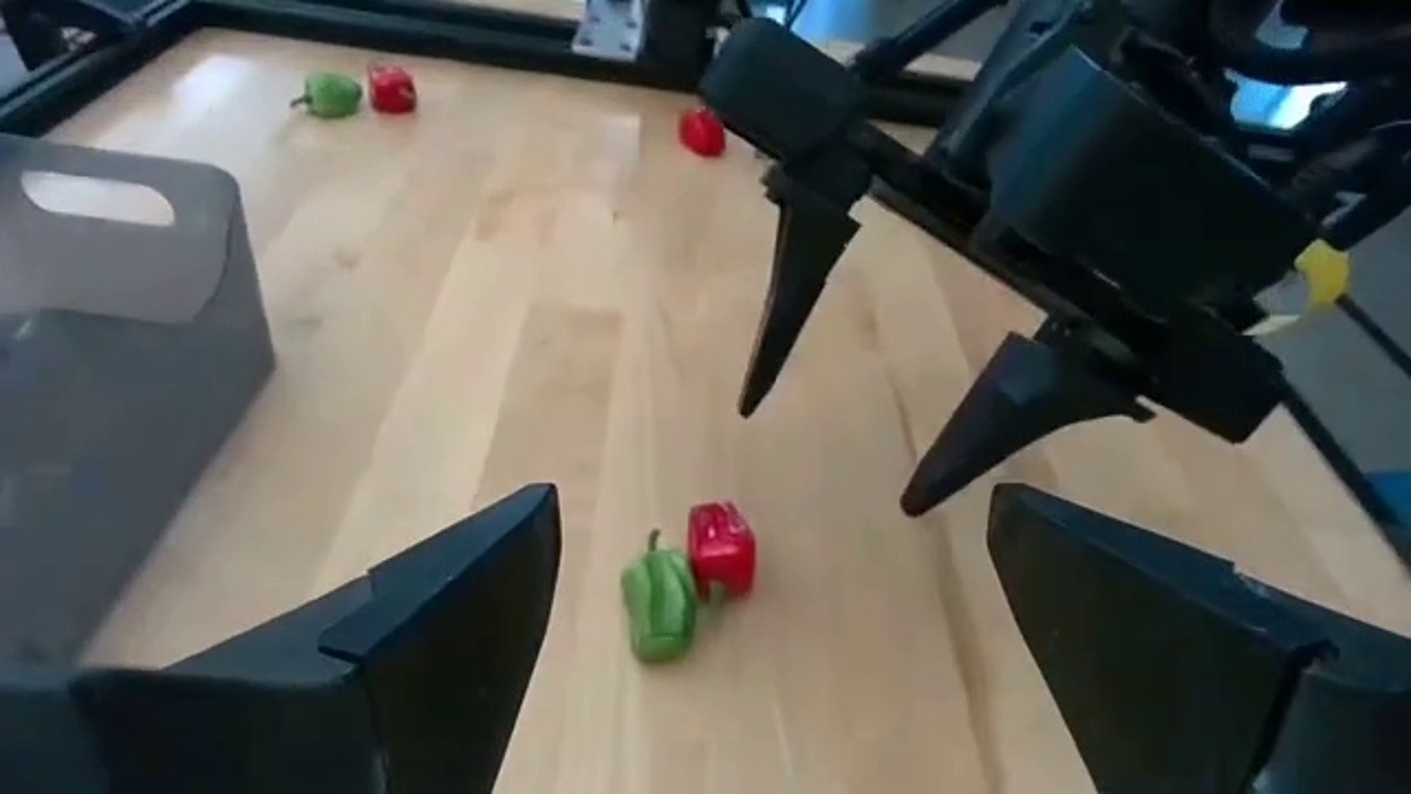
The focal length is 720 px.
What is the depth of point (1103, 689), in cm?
8.0
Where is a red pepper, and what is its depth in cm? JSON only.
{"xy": [717, 530], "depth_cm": 26.0}
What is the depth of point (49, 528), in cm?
20.2
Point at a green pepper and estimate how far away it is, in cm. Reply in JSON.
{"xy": [658, 585], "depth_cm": 24.3}
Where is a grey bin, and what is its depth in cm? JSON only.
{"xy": [135, 329], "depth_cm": 31.6}
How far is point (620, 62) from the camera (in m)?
0.559
